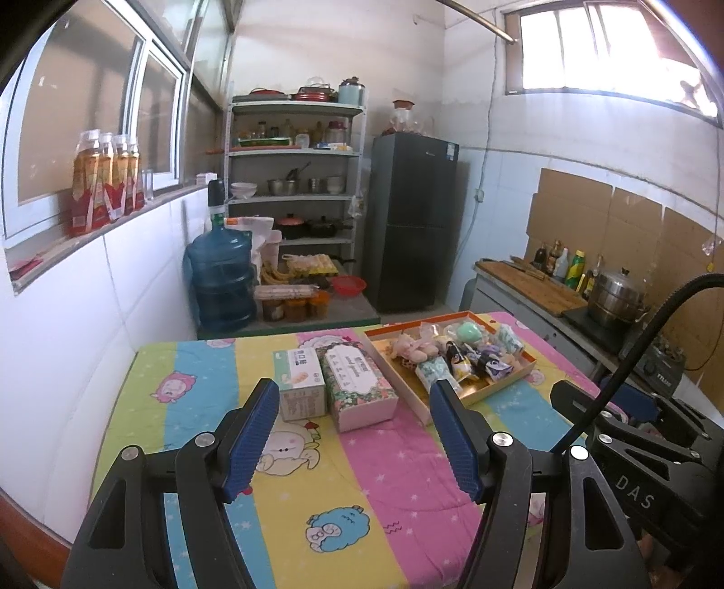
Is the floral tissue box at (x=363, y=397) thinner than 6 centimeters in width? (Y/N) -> N
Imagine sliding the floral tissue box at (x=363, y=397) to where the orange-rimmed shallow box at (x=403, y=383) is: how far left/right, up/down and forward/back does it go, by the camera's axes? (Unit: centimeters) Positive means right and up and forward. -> (6.4, 0.1, 6.4)
